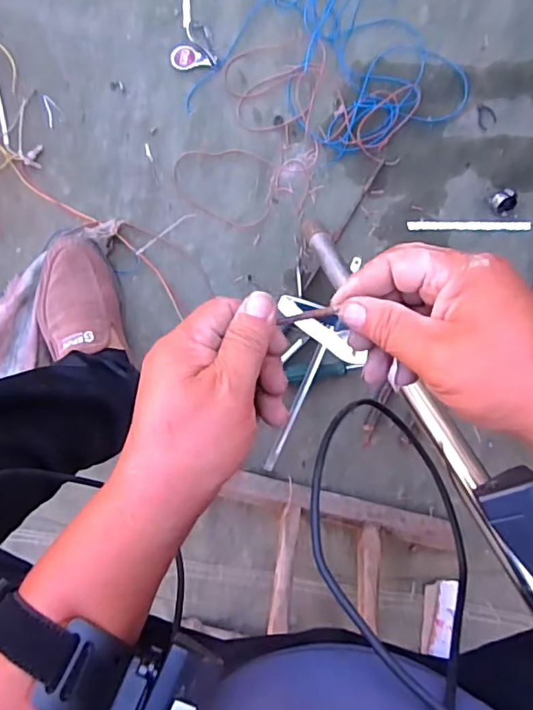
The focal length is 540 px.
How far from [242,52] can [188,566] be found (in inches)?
25.38

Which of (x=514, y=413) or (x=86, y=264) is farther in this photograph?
(x=86, y=264)

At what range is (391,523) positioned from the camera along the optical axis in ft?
2.208

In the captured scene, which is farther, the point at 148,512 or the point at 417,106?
the point at 417,106

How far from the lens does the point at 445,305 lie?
27.3cm

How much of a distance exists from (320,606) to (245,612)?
4.07 inches

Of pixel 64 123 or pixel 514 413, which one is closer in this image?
pixel 514 413

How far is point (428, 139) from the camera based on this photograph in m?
0.603

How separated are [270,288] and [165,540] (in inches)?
16.44

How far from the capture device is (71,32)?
1.889ft

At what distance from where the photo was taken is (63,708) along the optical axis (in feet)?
0.811

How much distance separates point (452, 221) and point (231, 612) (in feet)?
1.928

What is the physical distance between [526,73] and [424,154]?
0.135m

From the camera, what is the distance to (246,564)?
0.755 meters

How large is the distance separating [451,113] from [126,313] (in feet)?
1.461

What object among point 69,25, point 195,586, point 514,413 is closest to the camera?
point 514,413

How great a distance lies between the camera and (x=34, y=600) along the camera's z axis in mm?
267

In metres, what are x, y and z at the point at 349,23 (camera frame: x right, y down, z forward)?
(0.092, -0.366, 0.571)

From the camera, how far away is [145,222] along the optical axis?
64.0 centimetres

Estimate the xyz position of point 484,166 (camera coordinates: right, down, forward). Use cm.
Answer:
(24.8, -21.6, 61.3)

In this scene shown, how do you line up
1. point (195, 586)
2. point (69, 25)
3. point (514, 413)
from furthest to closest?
point (195, 586) > point (69, 25) > point (514, 413)

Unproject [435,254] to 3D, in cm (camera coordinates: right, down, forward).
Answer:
(8.6, -5.2, 27.7)

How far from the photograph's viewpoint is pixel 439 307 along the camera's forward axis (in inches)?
10.89
